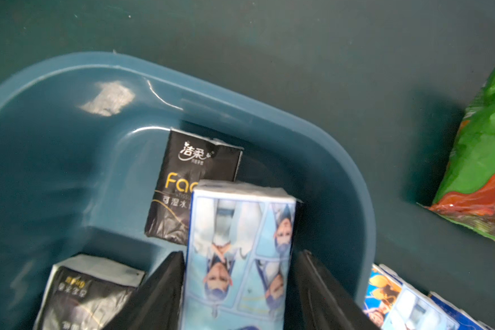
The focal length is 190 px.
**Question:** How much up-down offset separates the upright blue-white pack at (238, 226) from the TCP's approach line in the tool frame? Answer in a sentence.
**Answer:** In the eye-in-hand camera, the up/down gap between the gripper's aim and the upright blue-white pack at (238, 226) is 2.9 centimeters up.

